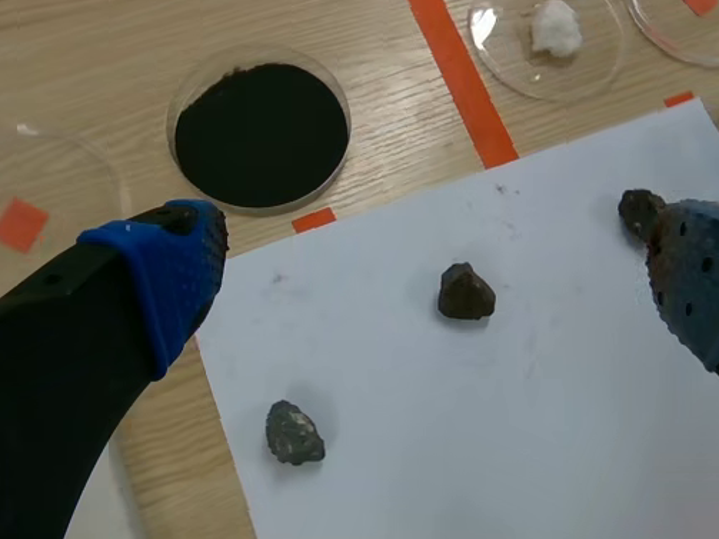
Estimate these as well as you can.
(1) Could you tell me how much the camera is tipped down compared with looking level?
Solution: about 77 degrees
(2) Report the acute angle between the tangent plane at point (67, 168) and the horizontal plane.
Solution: about 0 degrees
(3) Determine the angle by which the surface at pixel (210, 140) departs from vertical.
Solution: about 88 degrees
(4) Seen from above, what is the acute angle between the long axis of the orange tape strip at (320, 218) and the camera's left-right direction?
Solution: about 25 degrees
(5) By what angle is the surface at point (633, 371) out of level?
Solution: about 0 degrees
